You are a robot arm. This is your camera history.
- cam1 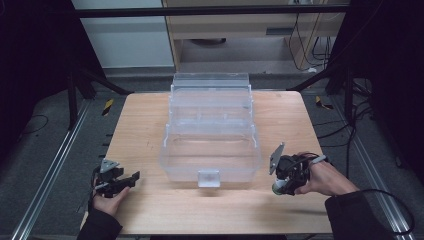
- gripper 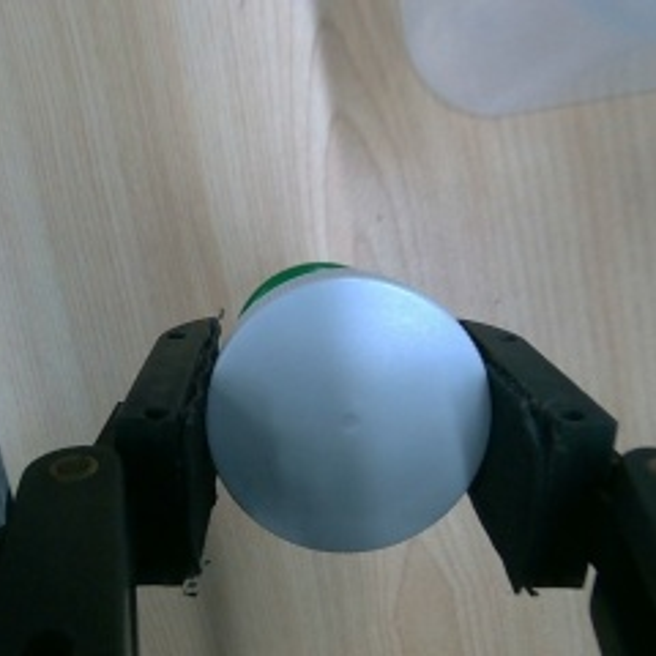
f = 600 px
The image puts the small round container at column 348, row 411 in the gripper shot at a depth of 8 centimeters.
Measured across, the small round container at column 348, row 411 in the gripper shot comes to 4 centimeters.
